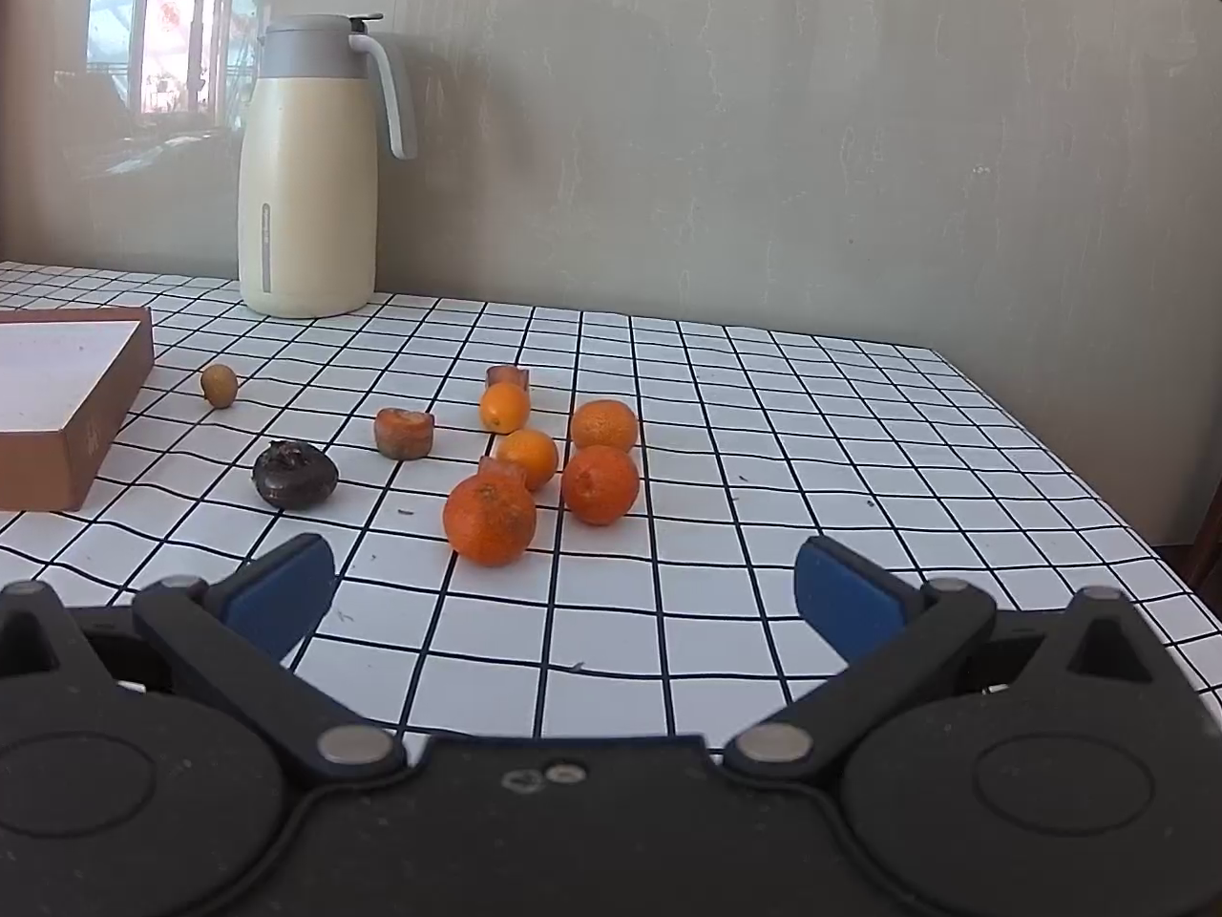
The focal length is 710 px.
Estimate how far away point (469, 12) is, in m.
0.650
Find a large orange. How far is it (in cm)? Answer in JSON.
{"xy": [490, 520], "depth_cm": 31.0}
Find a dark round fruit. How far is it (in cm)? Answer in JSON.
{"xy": [294, 475], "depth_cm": 34.1}
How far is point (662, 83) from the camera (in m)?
0.666
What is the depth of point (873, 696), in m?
0.062
